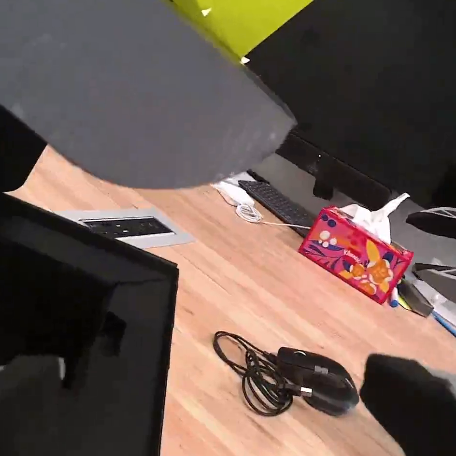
To move the black mouse toward the frame edge it is already nearest, should the wrist yaw right or left?
Left
If the image were mistakenly rotated 180 degrees, which side of centre would the red floral tissue box at column 338, row 246 land on, left or right?
Left
If this photo were printed and then turned round through a half circle, which side would the red floral tissue box at column 338, row 246 be on, right or left?
Left
If this photo were cut into a left photo and a right photo, which one, left or right, would the black mouse mostly fit into?
Right
